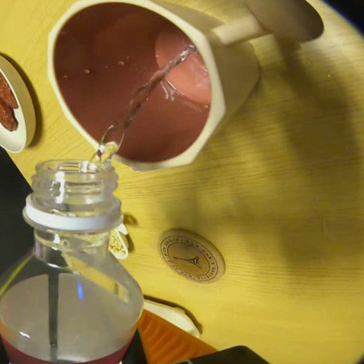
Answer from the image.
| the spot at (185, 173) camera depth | 0.267 metres. |
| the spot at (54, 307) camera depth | 0.068 metres. |
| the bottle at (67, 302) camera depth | 0.070 metres. |
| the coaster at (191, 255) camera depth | 0.334 metres. |
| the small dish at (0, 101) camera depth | 0.316 metres. |
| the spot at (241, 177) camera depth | 0.237 metres. |
